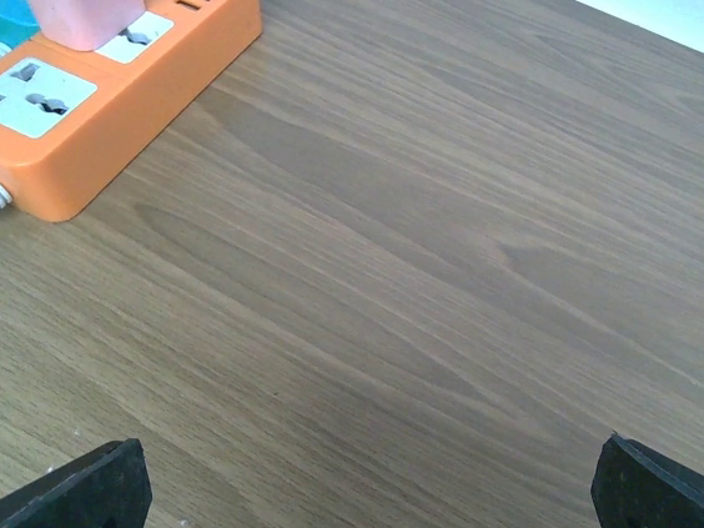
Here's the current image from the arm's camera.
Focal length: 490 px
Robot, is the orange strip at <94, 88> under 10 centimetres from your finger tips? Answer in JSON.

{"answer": false}

